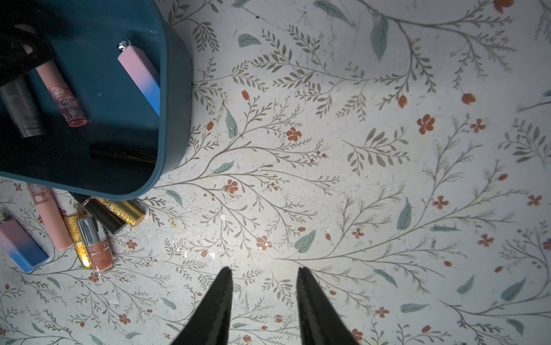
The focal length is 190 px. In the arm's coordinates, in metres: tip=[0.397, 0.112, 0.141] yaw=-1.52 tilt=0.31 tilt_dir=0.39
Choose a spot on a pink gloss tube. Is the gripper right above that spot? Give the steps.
Pink gloss tube: at (48, 72)
Where the gripper would land: (280, 195)
Error right in the picture ≈ -0.238 m
Error up in the picture ≈ 0.121 m
Picture right, in the arm's axes = (cos(yaw), sin(yaw)) = (cos(-1.52), sin(-1.52)) = (0.051, -0.999)
Picture up, in the arm's axes = (-sin(yaw), cos(yaw)) = (0.999, 0.051)
Move = error right × picture right + error up × picture up = -0.238 × (0.051, -0.999) + 0.121 × (0.999, 0.051) = (0.109, 0.244) m
New position = tip + move = (0.397, 0.112) + (0.109, 0.244) = (0.506, 0.356) m
Length of the move = √(0.109² + 0.244²) = 0.267 m
Lined up (within 0.02 m)? 0.267 ≥ 0.02, so no
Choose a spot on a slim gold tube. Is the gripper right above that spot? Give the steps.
Slim gold tube: at (71, 218)
Where the gripper would land: (280, 195)
Error right in the picture ≈ -0.263 m
Error up in the picture ≈ -0.037 m
Picture right, in the arm's axes = (cos(yaw), sin(yaw)) = (cos(-1.52), sin(-1.52)) = (0.051, -0.999)
Picture up, in the arm's axes = (-sin(yaw), cos(yaw)) = (0.999, 0.051)
Move = error right × picture right + error up × picture up = -0.263 × (0.051, -0.999) + (-0.037) × (0.999, 0.051) = (-0.050, 0.261) m
New position = tip + move = (0.397, 0.112) + (-0.050, 0.261) = (0.347, 0.373) m
Length of the move = √((-0.050)² + 0.261²) = 0.266 m
Lined up (within 0.02 m)? 0.266 ≥ 0.02, so no
